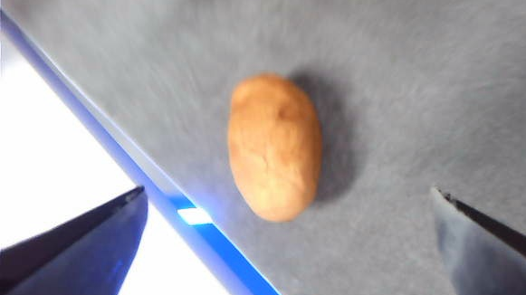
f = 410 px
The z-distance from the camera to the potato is 24.0 centimeters.
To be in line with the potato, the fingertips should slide 1.3 centimeters to the left.
